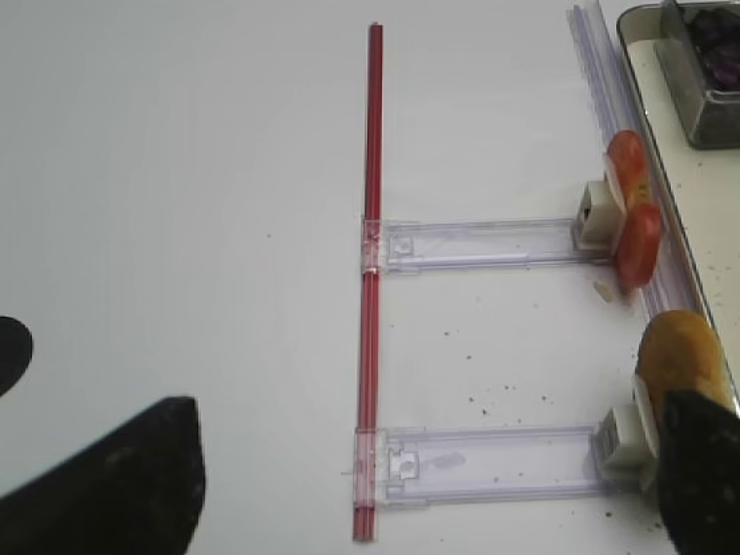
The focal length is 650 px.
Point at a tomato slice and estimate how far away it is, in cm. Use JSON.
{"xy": [636, 252], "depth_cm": 34.6}
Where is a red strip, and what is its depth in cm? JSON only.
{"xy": [368, 393], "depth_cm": 35.4}
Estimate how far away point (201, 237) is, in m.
0.416
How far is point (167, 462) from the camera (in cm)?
10.5
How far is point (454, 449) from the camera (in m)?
0.336
